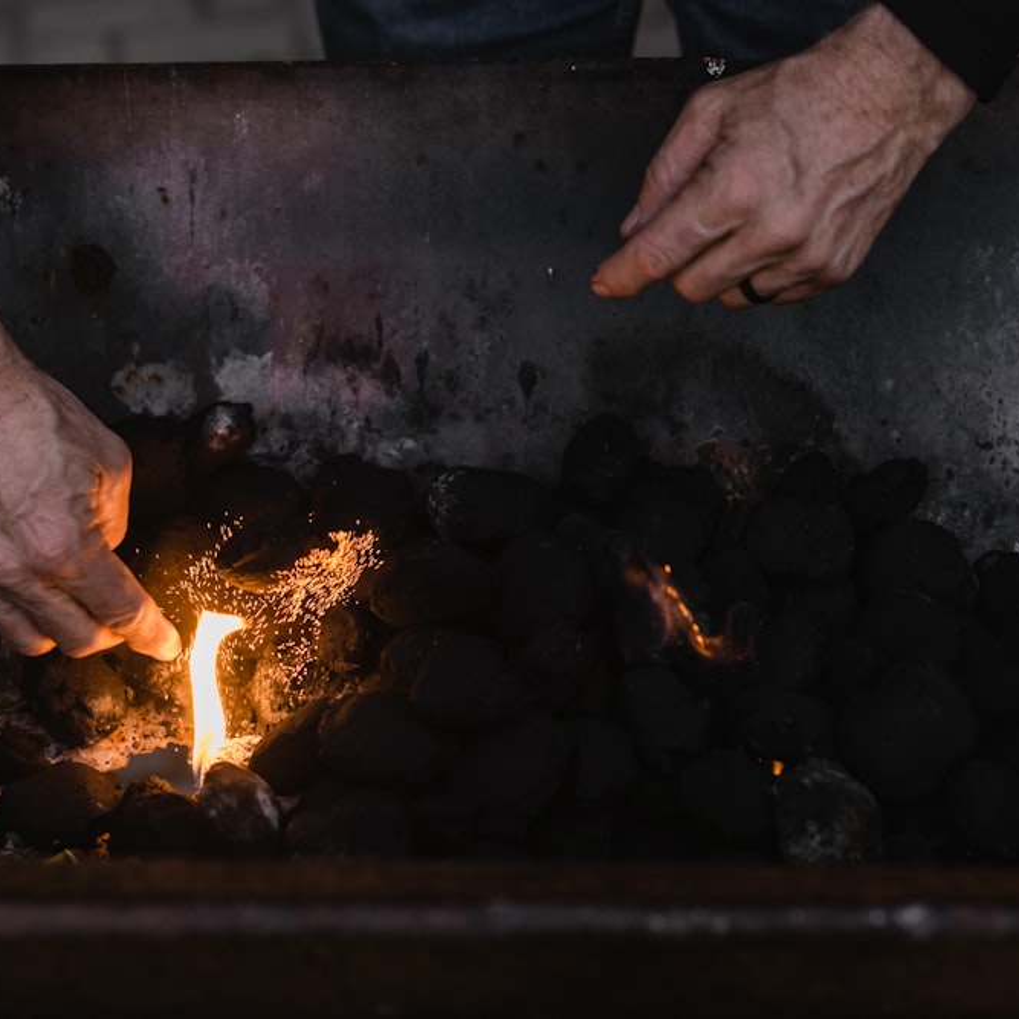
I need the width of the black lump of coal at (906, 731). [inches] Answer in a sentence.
For the black lump of coal at (906, 731), the width is 2.0 in.
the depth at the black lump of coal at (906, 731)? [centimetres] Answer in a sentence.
The estimated depth of the black lump of coal at (906, 731) from the camera is 75.1 cm.
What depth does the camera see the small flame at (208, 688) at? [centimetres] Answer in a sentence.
From where the picture was taken, the small flame at (208, 688) is about 79.5 cm away.
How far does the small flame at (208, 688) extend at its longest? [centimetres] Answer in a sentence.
Along its longest axis, the small flame at (208, 688) measures 6.7 cm.
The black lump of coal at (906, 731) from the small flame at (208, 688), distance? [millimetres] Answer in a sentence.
The distance from the black lump of coal at (906, 731) to the small flame at (208, 688) is 273 mm.
